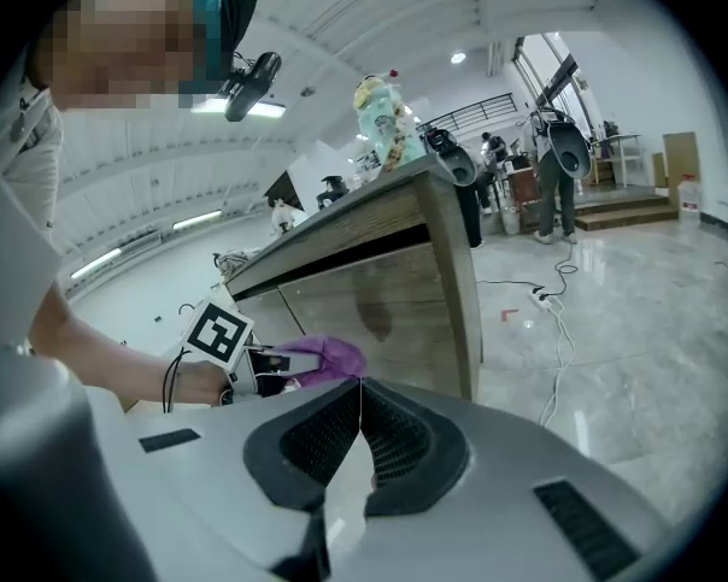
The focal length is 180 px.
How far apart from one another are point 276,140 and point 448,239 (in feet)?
13.07

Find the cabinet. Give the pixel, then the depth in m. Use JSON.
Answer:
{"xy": [383, 301], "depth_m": 0.280}

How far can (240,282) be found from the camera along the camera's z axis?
52.6 centimetres

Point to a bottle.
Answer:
[383, 113]

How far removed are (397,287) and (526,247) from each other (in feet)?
6.65

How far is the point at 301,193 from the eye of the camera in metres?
3.59

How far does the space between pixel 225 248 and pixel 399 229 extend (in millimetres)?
5780

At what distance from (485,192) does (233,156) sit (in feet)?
13.39

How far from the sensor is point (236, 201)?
3892mm

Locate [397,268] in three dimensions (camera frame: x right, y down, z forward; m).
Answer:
(0.044, -0.031, 0.240)

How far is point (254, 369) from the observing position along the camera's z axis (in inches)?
7.93

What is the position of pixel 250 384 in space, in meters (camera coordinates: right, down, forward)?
(-0.131, 0.109, 0.177)

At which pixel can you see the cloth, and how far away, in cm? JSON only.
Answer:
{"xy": [327, 356], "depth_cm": 27.3}

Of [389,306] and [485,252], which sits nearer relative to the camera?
[389,306]

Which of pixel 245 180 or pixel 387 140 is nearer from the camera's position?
pixel 387 140

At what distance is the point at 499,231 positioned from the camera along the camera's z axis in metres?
2.16

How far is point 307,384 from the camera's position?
0.27m

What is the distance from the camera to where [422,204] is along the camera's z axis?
0.18 meters

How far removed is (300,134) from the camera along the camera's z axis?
107.62 inches

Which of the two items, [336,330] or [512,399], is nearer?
[336,330]
